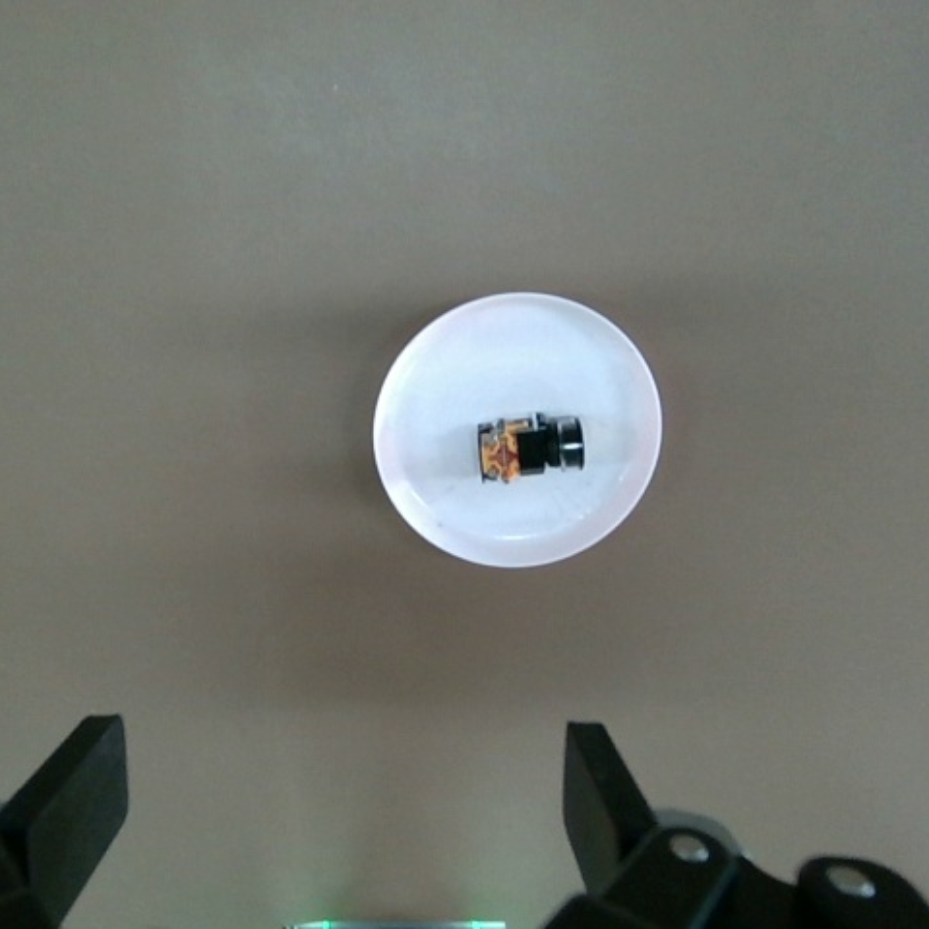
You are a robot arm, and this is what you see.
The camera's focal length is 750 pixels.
What would it take, sideways and vertically, for the arm to point at the white round plate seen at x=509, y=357 (centimetres)?
8.3 cm right / 9.3 cm up
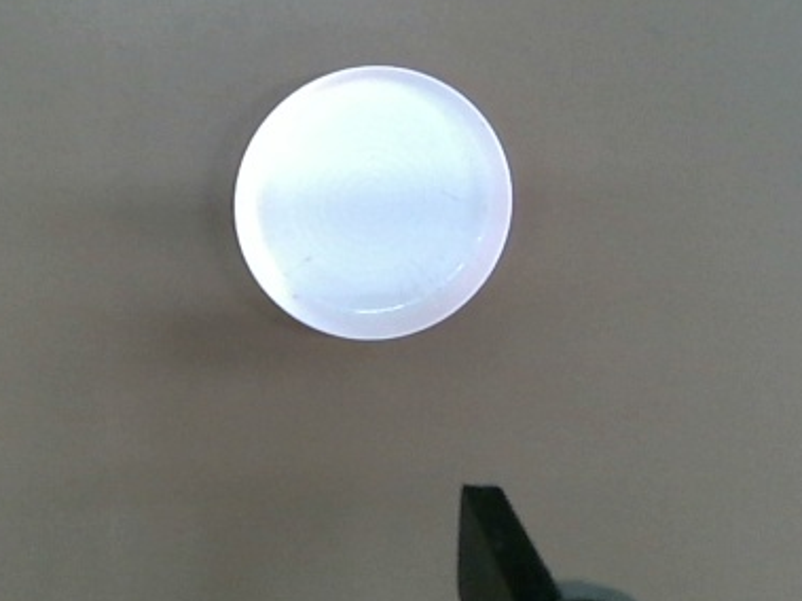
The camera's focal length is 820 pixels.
What would it take, sideways and vertically, for the arm to point at the white round plate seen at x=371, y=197 (centimetres)?
7.6 cm right / 2.0 cm up
